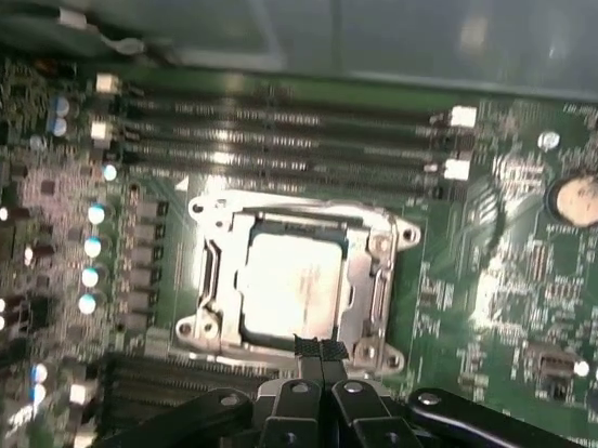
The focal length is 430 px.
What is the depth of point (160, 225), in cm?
19.7
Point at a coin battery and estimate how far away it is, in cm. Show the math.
Location: (582, 200)
Opposite edges: (568, 222), (591, 175)
Apparent size = √((591 − 568)² + (222 − 175)²) = 52 px
True size ≈ 2.1 cm
Distance from the camera = focal length × true size / apparent size = 430 × 2.1 / 52 = 17.4 cm
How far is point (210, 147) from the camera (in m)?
0.195
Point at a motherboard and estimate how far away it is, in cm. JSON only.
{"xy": [490, 287], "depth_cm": 18.4}
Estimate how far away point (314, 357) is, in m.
0.141
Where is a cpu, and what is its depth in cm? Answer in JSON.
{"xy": [289, 287], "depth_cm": 18.5}
